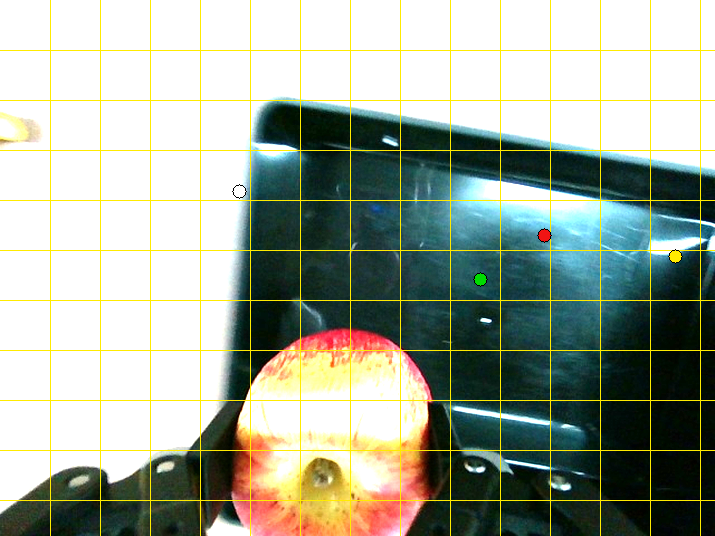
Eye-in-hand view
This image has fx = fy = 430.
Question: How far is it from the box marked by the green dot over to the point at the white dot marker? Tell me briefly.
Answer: Just about 187 mm.

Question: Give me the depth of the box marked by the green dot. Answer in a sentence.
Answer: I'd estimate 315 mm.

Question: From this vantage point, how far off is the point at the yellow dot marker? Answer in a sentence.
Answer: The depth is 305 mm.

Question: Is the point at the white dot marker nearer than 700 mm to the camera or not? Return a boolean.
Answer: True

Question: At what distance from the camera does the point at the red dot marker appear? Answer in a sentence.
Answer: The depth is 306 mm.

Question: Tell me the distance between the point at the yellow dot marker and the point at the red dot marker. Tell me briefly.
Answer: Best guess: 94 mm.

